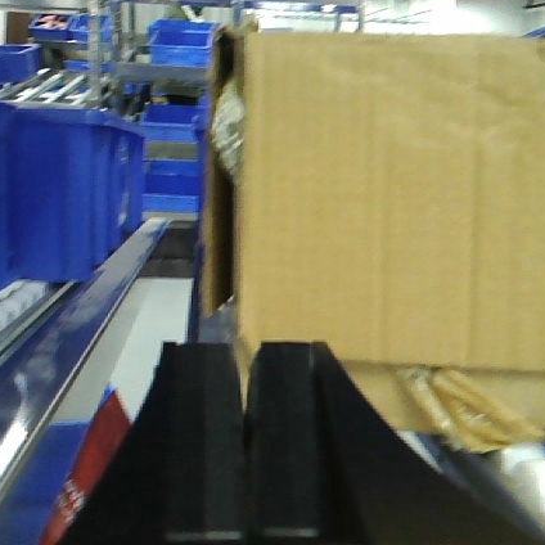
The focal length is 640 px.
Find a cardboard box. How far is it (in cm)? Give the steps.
Pixel: (437, 198)
Edges: (427, 431), (433, 37)
Size in pixels = √((433 − 427)² + (431 − 37)²) = 394 px
True size ≈ 19.2 cm
Depth = focal length × true size ÷ size in pixels = 640 × 19.2 ÷ 394 = 31.2 cm
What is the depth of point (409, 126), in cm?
30.3
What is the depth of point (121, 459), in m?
0.084
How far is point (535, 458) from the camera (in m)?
0.310
